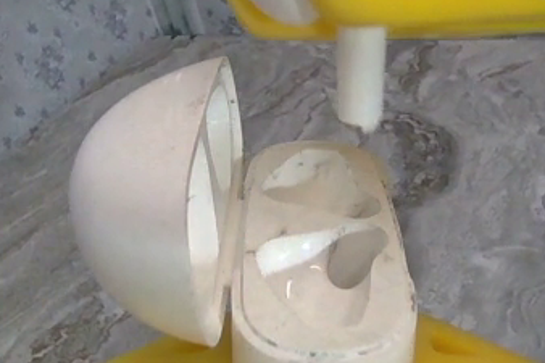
Seen from the camera, the lid lies at a depth of 66 millimeters.
A grasp on the lid requires a jaw opening of about 20 millimeters.
In the real world, the longest dimension of the lid is about 30 millimeters.
In camera coordinates, the charging case has a depth of 77 millimeters.
